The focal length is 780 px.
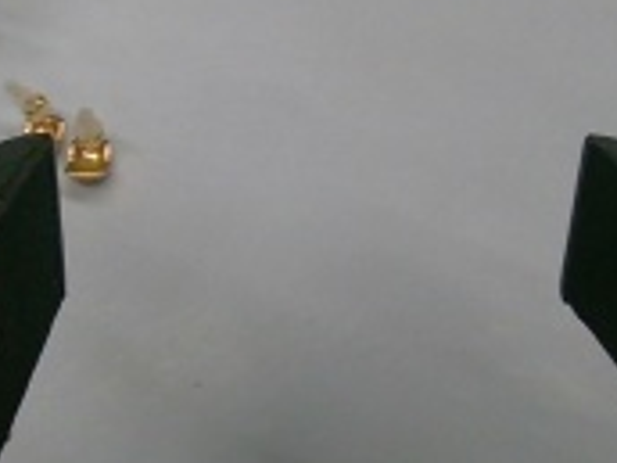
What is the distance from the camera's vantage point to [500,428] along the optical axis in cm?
15.1

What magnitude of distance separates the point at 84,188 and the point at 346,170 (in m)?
0.059

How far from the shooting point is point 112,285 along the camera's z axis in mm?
158

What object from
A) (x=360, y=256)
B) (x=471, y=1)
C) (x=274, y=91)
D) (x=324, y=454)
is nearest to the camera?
(x=324, y=454)

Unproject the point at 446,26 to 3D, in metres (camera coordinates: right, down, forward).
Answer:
(0.036, -0.054, 0.205)

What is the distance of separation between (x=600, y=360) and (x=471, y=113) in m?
0.064

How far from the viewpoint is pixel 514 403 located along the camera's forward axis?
0.503 feet

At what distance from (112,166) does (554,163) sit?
101 millimetres

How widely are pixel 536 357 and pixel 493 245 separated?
25 mm

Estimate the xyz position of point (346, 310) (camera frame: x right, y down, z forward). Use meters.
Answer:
(0.007, 0.015, 0.160)

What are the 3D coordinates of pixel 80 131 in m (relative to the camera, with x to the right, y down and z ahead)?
(-0.053, -0.023, 0.177)

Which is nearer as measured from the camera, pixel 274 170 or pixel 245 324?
pixel 245 324

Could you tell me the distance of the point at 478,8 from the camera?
21.0 centimetres

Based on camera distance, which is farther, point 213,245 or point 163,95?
point 163,95

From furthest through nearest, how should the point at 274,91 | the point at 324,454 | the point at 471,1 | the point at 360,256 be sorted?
1. the point at 471,1
2. the point at 274,91
3. the point at 360,256
4. the point at 324,454

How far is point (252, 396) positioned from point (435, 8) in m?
0.117

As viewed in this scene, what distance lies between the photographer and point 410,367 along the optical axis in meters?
0.155

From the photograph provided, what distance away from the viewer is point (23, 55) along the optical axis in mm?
188

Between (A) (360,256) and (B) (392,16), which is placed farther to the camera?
(B) (392,16)

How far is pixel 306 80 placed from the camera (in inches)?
7.51

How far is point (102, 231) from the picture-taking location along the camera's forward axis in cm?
16.4

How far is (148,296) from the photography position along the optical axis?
0.516 feet

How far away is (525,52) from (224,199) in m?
0.090
